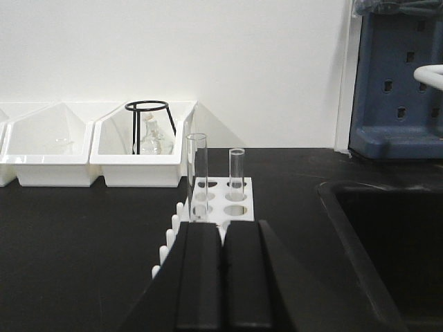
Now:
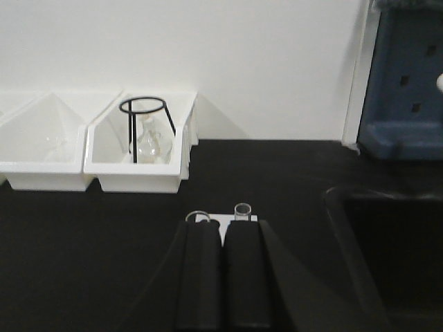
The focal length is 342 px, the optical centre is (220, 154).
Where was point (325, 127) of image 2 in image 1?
[318, 134]
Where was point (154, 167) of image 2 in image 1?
[155, 158]
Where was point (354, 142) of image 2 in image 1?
[346, 148]
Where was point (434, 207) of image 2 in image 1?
[423, 197]
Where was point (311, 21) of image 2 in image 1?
[301, 35]
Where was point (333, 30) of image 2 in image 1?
[320, 43]
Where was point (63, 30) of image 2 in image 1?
[75, 44]
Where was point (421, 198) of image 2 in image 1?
[410, 189]
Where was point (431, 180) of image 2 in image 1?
[419, 174]
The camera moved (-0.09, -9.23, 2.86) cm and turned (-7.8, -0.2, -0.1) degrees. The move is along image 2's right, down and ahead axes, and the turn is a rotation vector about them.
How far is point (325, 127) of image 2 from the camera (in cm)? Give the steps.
Match in image 1: (318, 134)
Lens distortion: small
Corrected for the turn = (318, 134) rotated by (7.8, 0.2, 0.1) degrees = (321, 87)
Disparity in y = 87 - 127 = -40 px
Pixels from centre = 87 - 154 = -67 px
Depth = (focal length × move down - pixels from centre × move ahead) / disparity = (342 × (-9.23) - (-67) × 2.86) / (-40) = (-3156.66 - (-191.62)) / (-40) = -2965.04 / (-40) = 74.1 cm
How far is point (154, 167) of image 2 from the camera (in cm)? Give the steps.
Match in image 1: (155, 158)
Lens distortion: small
Corrected for the turn = (155, 158) rotated by (7.8, 0.2, 0.1) degrees = (156, 111)
Disparity in y = 111 - 167 = -56 px
Pixels from centre = 111 - 154 = -43 px
Depth = (focal length × move down - pixels from centre × move ahead) / disparity = (342 × (-9.23) - (-43) × 2.86) / (-56) = (-3156.66 - (-122.98)) / (-56) = -3033.68 / (-56) = 54.2 cm
